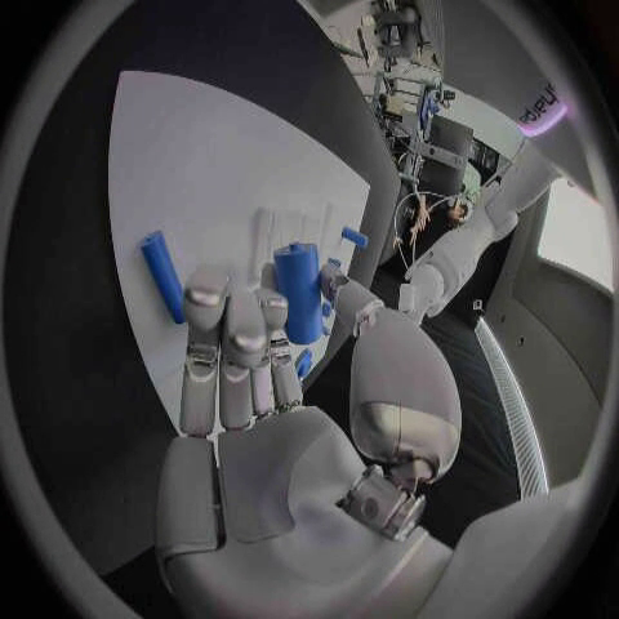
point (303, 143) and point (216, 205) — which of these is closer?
point (216, 205)

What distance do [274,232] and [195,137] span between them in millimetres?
101

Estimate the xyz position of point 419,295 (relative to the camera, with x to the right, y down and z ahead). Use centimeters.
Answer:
(25.0, -2.2, 33.0)

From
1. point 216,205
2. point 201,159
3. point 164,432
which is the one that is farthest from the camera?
point 164,432

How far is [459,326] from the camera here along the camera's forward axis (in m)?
1.642

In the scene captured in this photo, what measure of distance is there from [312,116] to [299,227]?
102 mm

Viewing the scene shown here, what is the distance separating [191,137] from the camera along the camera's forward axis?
0.074 m

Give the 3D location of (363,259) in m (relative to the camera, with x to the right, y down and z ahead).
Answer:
(0.162, -0.110, 0.465)

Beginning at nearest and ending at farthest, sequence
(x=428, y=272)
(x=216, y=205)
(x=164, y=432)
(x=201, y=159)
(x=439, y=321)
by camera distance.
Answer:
(x=201, y=159), (x=216, y=205), (x=164, y=432), (x=428, y=272), (x=439, y=321)

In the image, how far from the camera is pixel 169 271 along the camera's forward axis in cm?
9.0

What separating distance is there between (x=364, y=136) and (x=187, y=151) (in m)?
0.273

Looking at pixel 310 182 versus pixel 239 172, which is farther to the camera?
pixel 310 182

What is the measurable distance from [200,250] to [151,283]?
41mm

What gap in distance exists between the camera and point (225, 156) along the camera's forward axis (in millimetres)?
98

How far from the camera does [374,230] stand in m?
0.454

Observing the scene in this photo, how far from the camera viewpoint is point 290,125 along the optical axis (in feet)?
0.413

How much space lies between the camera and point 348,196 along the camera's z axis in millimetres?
257

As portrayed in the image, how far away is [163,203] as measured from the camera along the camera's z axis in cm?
7.9

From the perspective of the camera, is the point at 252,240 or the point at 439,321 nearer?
the point at 252,240

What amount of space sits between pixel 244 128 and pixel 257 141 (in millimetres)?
15

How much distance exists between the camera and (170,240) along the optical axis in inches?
3.64

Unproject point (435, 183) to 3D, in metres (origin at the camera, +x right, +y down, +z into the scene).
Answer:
(0.897, -0.690, 0.879)

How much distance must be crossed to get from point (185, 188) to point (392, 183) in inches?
22.05
